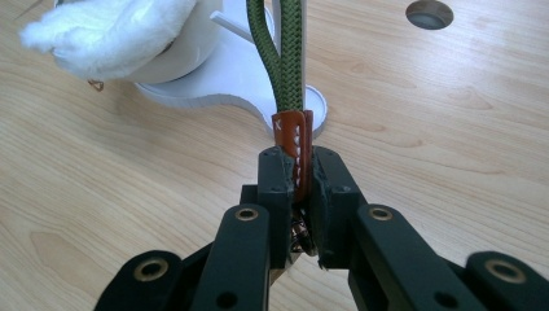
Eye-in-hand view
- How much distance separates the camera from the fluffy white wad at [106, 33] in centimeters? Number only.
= 16.7
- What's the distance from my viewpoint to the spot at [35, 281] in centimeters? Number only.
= 22.2
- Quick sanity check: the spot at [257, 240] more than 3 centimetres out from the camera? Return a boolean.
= true
